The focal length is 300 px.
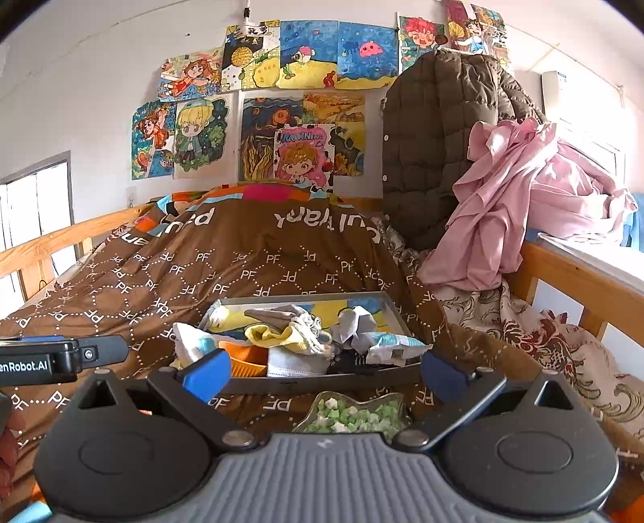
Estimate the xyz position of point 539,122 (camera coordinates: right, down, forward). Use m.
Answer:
(0.658, -0.485, 0.650)

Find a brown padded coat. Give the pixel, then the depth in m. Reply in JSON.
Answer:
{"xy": [435, 141], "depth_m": 0.736}

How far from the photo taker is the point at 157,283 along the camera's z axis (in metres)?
0.597

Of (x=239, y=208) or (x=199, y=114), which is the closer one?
(x=239, y=208)

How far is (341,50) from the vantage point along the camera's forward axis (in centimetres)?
99.6

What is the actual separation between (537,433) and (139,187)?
1.520m

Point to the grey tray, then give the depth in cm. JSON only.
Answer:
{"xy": [322, 381], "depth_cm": 36.7}

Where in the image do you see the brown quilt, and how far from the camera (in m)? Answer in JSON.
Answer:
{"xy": [241, 257], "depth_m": 0.694}

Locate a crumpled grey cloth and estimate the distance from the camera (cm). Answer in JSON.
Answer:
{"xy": [356, 322], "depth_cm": 41.1}

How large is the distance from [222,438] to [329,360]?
1.165 feet

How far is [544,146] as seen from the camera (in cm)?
47.0

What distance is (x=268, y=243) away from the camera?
2.378 ft

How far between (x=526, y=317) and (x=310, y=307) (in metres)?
0.400

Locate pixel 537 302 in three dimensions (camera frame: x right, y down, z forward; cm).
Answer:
(39.7, 4.4, 45.9)

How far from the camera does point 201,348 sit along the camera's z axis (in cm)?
39.1

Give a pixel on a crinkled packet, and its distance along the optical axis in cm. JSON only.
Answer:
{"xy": [397, 345], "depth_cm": 34.6}

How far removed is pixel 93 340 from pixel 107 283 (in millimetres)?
482

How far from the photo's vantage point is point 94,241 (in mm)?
732

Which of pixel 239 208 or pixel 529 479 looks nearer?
pixel 529 479

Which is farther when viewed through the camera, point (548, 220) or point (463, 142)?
point (463, 142)

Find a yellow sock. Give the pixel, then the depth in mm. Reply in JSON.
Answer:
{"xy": [281, 336], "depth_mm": 378}

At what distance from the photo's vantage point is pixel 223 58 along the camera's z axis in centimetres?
98.3

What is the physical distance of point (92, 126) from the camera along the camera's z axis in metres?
1.032
